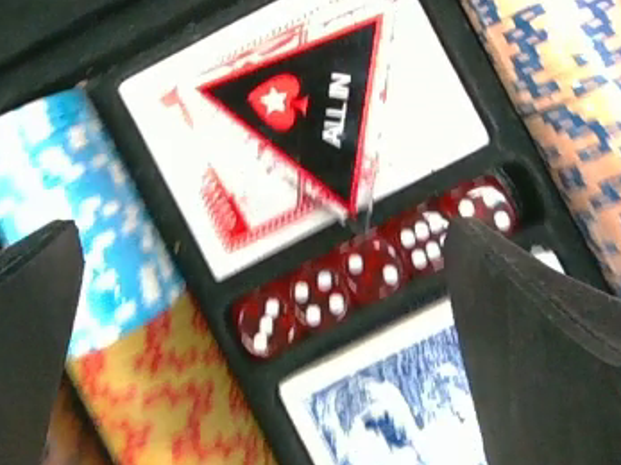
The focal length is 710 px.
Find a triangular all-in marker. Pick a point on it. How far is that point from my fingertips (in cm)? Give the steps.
Where the fingertips would meet: at (262, 236), depth ~ 14.9 cm
Triangular all-in marker: at (305, 102), depth ~ 20.1 cm
Ahead = object depth - fingertip depth = 20.1 - 14.9 = 5.2 cm
Right of the fingertips ~ 1.0 cm
Down from the fingertips ~ -3.1 cm
Straight-line distance = sqrt(ahead**2 + right**2 + down**2) = sqrt(5.2**2 + 1.0**2 + (-3.1)**2) = 6.1 cm
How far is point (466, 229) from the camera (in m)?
0.13
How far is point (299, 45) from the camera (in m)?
0.20
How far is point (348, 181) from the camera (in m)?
0.20
